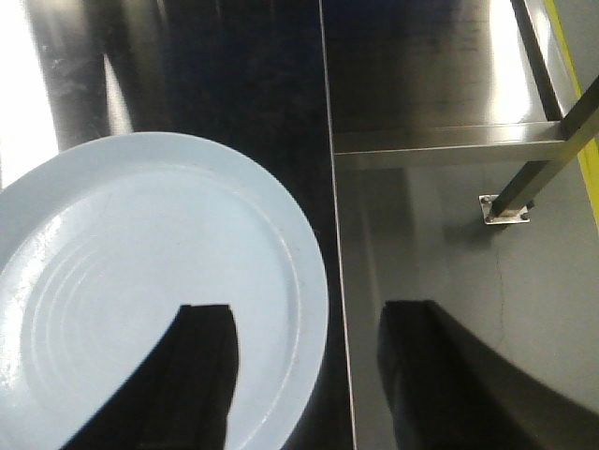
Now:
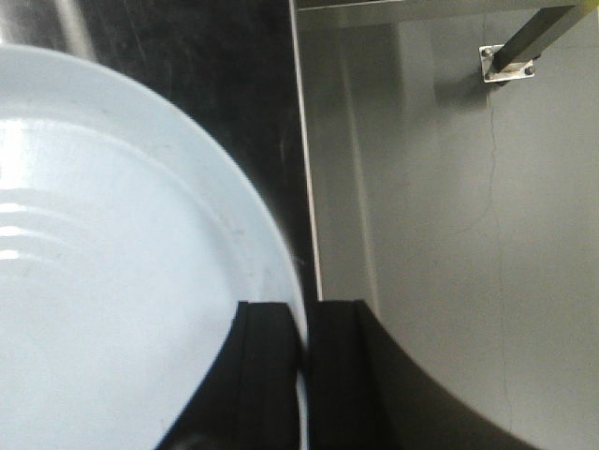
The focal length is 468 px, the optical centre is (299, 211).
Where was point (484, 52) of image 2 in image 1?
[483, 200]
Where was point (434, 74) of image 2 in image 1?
[442, 217]
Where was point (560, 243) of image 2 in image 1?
[575, 379]
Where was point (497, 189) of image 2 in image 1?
[508, 323]
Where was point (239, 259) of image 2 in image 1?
[291, 246]
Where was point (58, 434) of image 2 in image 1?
hidden
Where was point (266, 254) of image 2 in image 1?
[308, 240]
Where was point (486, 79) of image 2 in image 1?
[487, 221]
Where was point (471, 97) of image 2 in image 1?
[476, 238]
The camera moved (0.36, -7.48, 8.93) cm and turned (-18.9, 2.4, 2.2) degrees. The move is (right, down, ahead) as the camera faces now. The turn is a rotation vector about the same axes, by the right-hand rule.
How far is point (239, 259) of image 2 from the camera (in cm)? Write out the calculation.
In image 1: (291, 246)
Lens distortion: small
Without the rotation = (291, 246) rotated by (18.9, -2.4, -2.2) degrees = (269, 90)
Parallax in y = 90 - 259 = -169 px
Pixels from centre = 90 - 211 = -121 px
Depth = (focal length * move down - pixels from centre * move ahead) / parallax = (468 * (-7.48) - (-121) * 8.93) / (-169) = (-3500.64 - (-1080.53)) / (-169) = -2420.11 / (-169) = 14.3 cm
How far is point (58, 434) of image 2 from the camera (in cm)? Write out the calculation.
In image 1: hidden, so can't triangulate
Estimated depth: about 14.0 cm
